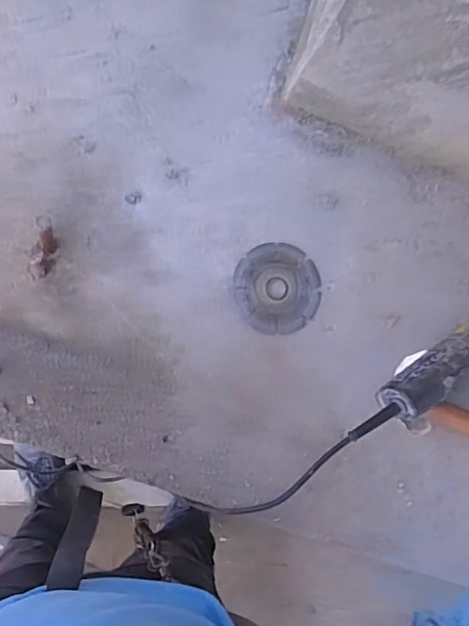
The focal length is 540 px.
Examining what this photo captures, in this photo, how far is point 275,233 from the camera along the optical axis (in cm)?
66.4

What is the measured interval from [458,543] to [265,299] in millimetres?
377

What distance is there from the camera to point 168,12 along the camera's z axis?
66.4cm

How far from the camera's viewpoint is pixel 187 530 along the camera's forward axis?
985 mm

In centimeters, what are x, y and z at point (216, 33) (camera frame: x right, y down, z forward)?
(-2.6, -31.5, 67.1)

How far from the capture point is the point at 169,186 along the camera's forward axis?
0.645 metres

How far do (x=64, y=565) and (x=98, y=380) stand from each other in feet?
0.689

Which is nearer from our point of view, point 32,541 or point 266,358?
point 266,358

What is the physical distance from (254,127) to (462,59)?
0.723ft

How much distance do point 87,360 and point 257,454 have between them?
0.227 m

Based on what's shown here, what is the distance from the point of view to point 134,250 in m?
0.630

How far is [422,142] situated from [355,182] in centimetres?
7.8

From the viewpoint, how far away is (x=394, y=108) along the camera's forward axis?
24.64 inches

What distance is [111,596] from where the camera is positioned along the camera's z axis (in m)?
0.396

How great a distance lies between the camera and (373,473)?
0.657 meters

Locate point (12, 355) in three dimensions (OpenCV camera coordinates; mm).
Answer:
(-252, 48, 588)

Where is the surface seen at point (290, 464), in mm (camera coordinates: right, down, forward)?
(65, 182, 639)

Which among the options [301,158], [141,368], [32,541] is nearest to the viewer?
[141,368]

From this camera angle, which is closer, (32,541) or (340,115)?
(340,115)

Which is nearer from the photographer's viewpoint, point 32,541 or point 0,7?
point 0,7

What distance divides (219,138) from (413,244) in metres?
0.261

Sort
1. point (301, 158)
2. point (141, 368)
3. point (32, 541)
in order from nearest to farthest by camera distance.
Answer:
point (141, 368), point (301, 158), point (32, 541)

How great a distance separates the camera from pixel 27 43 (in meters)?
0.624
